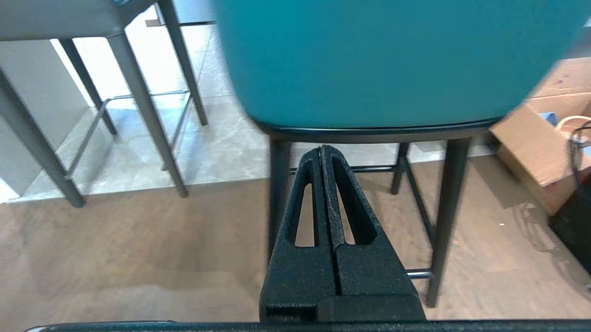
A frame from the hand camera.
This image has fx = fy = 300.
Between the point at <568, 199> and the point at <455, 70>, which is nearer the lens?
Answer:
the point at <455, 70>
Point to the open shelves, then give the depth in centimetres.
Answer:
open shelves not found
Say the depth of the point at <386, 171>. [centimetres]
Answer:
roughly 88.9 centimeters
